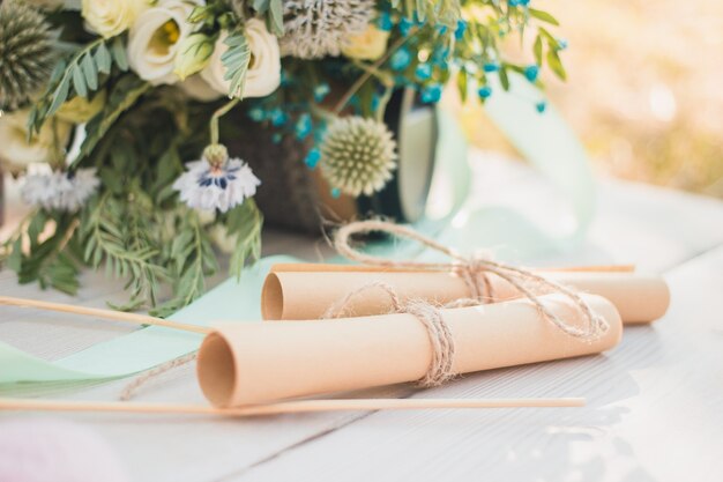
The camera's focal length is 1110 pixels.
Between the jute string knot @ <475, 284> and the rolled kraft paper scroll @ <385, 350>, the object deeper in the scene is the jute string knot.
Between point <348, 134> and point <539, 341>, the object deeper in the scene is point <348, 134>.
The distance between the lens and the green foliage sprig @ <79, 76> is 62.3 cm.
